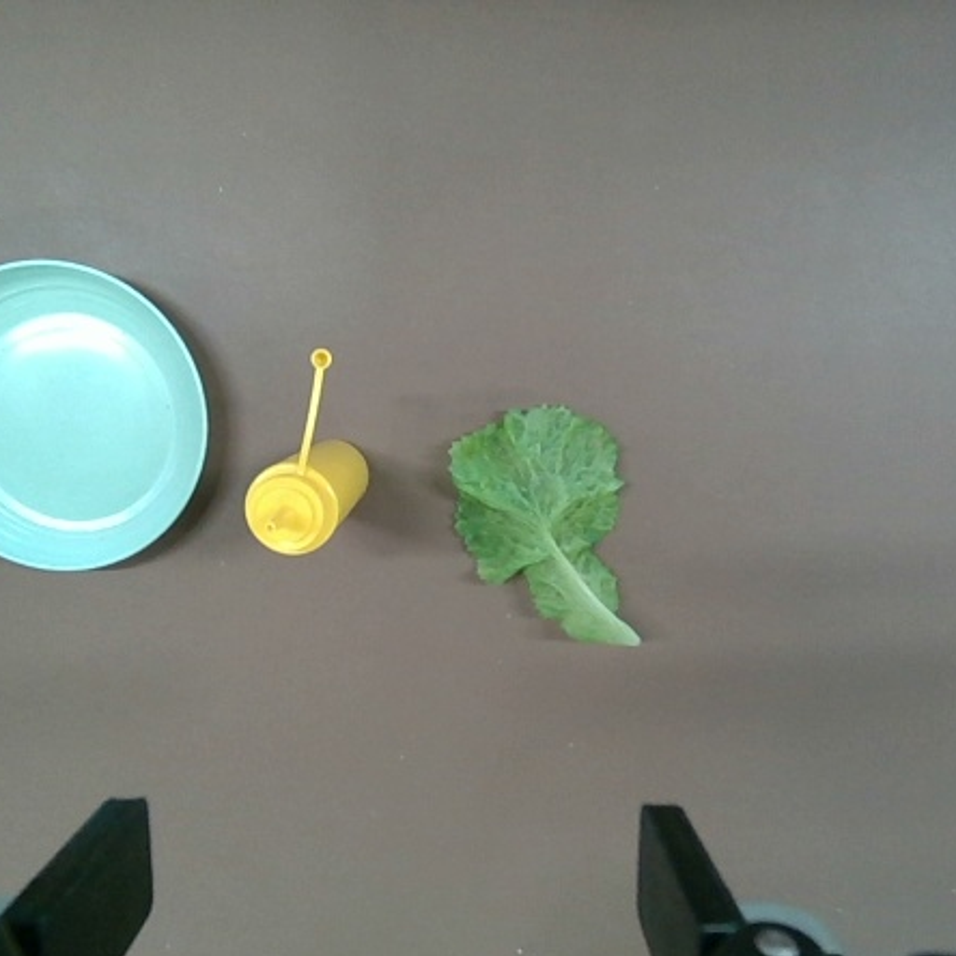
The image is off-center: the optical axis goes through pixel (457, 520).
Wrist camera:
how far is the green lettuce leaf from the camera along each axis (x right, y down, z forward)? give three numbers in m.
[0.050, -0.027, 0.542]
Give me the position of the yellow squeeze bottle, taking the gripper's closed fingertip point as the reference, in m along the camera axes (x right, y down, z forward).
[-0.066, -0.072, 0.247]
